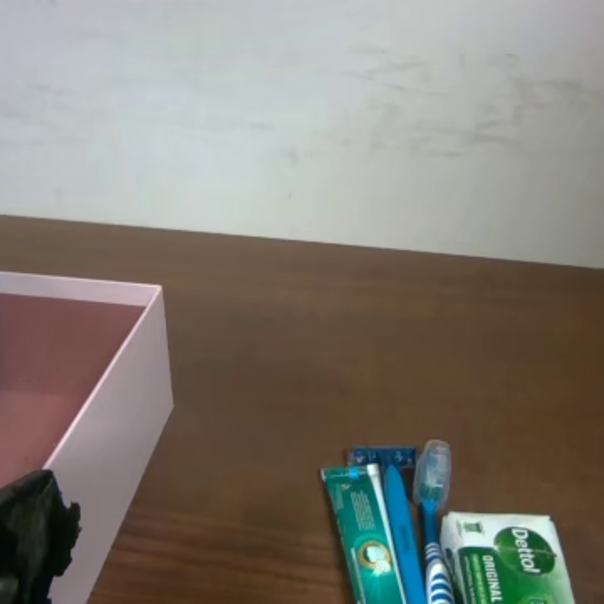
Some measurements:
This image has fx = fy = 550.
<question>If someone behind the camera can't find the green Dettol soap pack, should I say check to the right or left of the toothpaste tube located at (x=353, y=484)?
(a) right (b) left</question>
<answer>a</answer>
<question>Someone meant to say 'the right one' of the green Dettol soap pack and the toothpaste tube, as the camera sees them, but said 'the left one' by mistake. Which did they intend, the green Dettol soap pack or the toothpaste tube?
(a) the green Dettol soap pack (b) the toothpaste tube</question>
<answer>a</answer>
